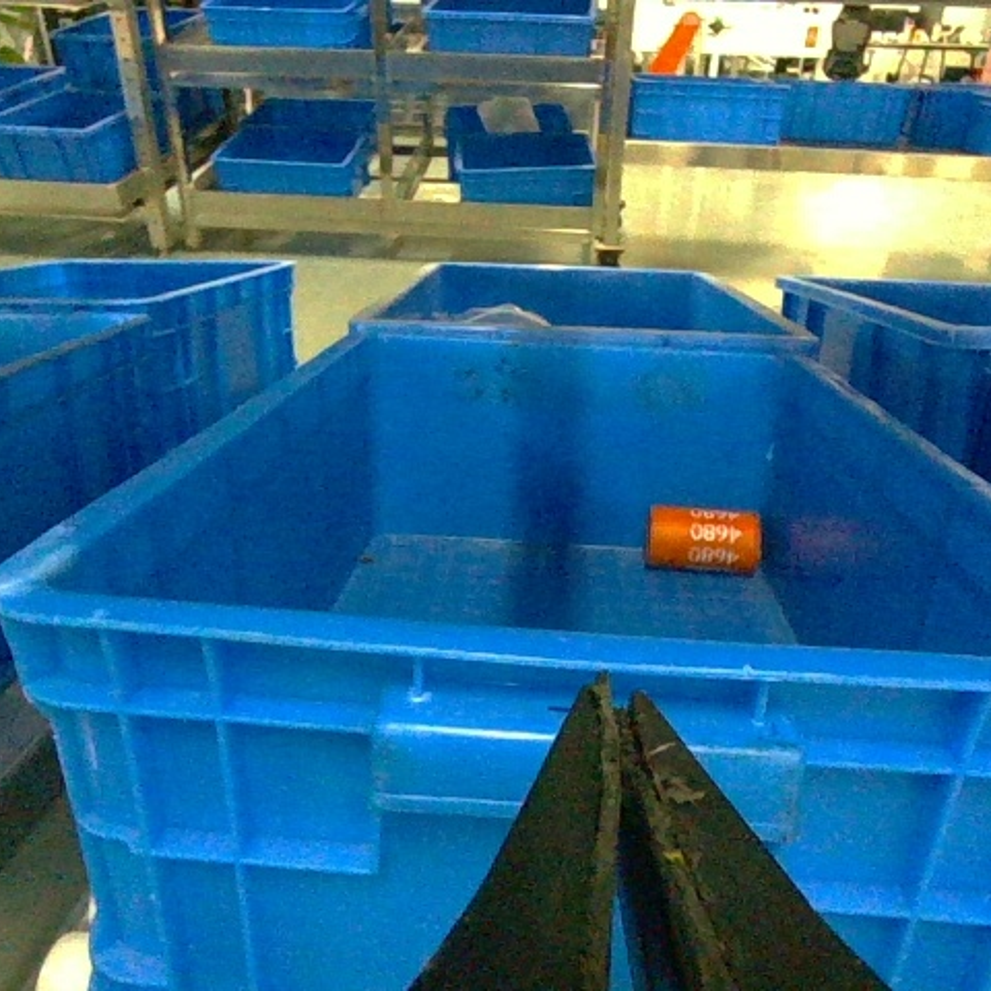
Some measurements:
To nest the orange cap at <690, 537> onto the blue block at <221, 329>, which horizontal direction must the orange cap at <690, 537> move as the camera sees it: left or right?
Left

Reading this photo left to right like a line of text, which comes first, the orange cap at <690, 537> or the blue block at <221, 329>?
The blue block

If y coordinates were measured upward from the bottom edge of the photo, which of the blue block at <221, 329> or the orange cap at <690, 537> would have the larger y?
The blue block

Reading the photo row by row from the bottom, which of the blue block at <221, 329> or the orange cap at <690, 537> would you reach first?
The orange cap

